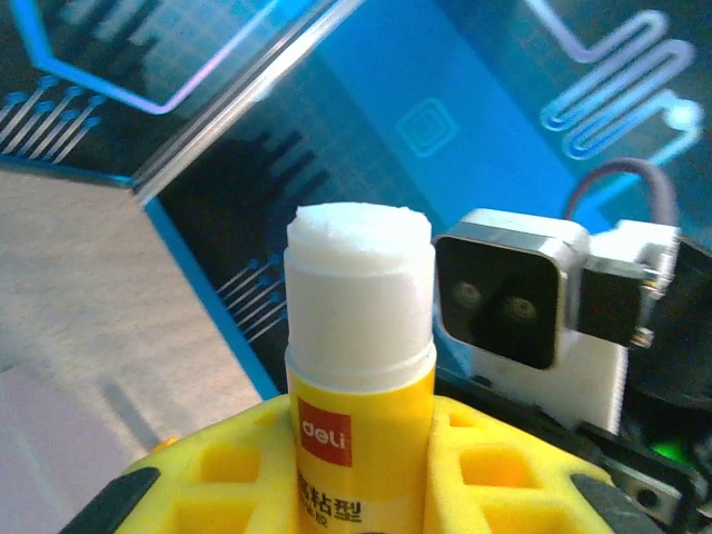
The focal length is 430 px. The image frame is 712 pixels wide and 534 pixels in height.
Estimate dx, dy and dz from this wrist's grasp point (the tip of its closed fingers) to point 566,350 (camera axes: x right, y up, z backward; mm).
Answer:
(64, 8, -40)

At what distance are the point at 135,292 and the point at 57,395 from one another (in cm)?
20.9

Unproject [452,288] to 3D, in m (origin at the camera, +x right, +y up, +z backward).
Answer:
(0.032, -0.007, -0.145)

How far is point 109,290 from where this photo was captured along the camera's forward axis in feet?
1.933

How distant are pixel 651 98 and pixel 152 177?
0.823 m

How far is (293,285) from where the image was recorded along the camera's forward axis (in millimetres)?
64

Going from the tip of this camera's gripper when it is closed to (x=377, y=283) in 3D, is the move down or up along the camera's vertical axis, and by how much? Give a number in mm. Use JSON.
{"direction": "up", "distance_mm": 32}

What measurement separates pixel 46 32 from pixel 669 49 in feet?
2.604

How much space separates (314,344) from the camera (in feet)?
0.208

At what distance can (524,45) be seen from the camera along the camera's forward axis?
64.2 cm

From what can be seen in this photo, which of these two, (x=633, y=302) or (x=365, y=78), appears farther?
(x=365, y=78)

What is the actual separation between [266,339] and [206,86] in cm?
45.2

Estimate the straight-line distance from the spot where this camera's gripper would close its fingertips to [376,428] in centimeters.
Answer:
3.0

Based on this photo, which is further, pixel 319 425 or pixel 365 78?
pixel 365 78

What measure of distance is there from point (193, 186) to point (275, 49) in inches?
11.54

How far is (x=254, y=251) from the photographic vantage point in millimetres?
795

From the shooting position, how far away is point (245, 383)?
0.710 m

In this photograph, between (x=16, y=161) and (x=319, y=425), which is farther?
(x=16, y=161)

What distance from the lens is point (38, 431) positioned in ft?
1.344

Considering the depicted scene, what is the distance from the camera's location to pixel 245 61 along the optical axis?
730 mm

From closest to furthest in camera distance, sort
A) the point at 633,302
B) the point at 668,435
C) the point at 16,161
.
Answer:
the point at 633,302 < the point at 668,435 < the point at 16,161

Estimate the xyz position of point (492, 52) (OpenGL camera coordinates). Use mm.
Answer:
(208, 326, -656)

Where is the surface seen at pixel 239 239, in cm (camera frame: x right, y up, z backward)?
(-21.5, 4.9, -80.2)

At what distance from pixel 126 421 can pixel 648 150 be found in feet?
2.508

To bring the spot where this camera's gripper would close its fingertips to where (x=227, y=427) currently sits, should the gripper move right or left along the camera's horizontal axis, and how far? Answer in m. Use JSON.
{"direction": "left", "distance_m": 0.024}

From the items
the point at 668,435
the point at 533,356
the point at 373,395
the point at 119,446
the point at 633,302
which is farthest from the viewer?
the point at 119,446

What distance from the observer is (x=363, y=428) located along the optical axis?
0.211 ft
